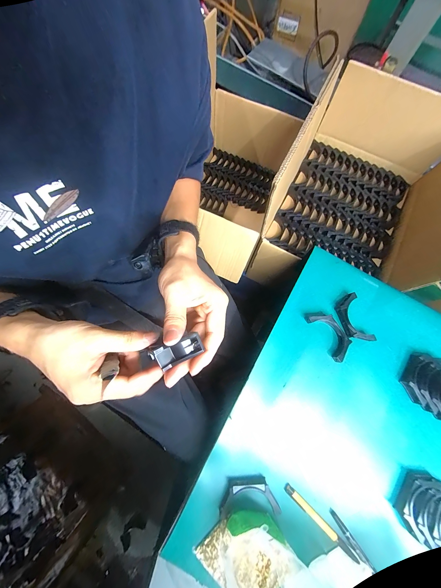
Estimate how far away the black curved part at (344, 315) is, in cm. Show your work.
Endpoints: (346, 294), (368, 341)
Real size ≈ 9.8 cm
Apparent size = √((368 - 346)² + (341 - 294)²) = 52 px
Focal length ≈ 220 px
Distance from the camera = focal length × real size / apparent size = 220 × 9.8 / 52 = 41.5 cm
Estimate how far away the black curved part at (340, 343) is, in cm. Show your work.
Endpoints: (307, 313), (342, 362)
Real size ≈ 11.2 cm
Apparent size = √((342 - 307)² + (362 - 313)²) = 60 px
Distance from the camera = focal length × real size / apparent size = 220 × 11.2 / 60 = 41.1 cm
